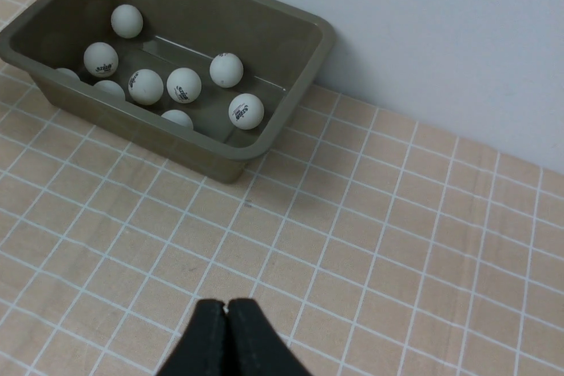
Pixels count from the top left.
Give your best guess for how wide the ball at (183, 79) is. [millimeters] Number only. Answer: 39
What's the distance to the ball at (183, 79) from the camera position in millimeters? Number only. Answer: 584
